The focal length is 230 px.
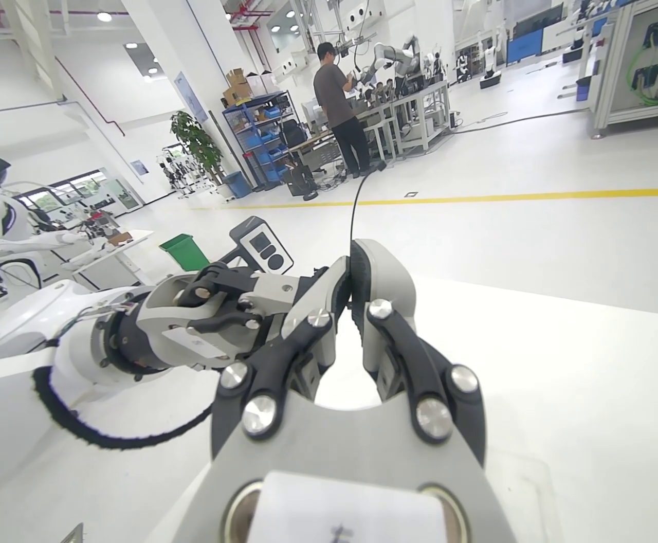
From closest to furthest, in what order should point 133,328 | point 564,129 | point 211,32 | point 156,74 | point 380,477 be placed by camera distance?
point 380,477 < point 133,328 < point 564,129 < point 211,32 < point 156,74

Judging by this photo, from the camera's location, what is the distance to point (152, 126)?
215.15 inches

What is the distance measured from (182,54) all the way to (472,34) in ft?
18.446

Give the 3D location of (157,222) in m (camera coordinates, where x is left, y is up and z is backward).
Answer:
(3.971, 0.647, -4.755)

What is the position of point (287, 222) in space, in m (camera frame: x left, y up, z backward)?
(0.807, 0.414, -3.001)

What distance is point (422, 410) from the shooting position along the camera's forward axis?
0.184 feet

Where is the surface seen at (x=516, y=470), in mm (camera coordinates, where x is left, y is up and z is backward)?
(-156, -201, -213)

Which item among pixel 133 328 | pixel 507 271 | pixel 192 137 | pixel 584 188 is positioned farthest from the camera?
pixel 192 137

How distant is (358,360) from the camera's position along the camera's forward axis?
357 millimetres

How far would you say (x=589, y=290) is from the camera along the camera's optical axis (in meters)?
1.012

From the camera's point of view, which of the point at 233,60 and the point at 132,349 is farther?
the point at 233,60

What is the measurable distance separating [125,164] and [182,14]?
3605 millimetres

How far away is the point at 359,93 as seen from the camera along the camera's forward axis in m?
3.335

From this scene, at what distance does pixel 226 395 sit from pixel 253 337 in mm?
97

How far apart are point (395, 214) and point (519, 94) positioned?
159.14 inches

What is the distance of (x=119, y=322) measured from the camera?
6.36 inches

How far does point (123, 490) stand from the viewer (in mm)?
929

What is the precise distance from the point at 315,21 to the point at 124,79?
4.875m

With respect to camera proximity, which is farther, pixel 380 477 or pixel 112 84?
pixel 112 84

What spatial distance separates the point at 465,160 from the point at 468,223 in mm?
1437

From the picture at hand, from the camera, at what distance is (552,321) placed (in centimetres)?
31.3

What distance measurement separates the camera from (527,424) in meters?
0.236

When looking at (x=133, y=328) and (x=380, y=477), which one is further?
(x=133, y=328)
